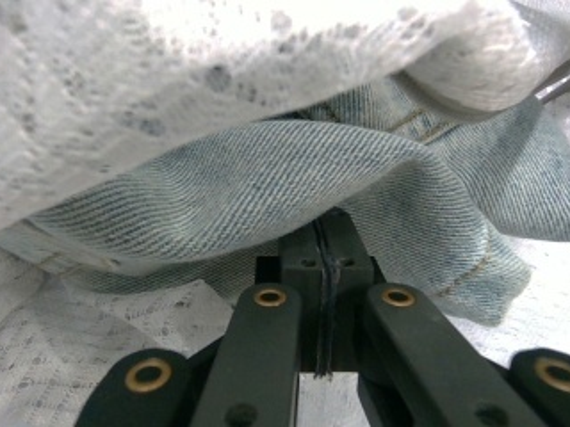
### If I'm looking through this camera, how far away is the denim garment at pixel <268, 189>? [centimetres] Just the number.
9.8

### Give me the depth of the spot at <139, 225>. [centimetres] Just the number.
8.9

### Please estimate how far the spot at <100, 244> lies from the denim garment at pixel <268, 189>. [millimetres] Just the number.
42

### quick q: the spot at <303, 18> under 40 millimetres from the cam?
no

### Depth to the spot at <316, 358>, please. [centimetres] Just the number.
8.3

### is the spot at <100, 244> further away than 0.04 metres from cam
yes

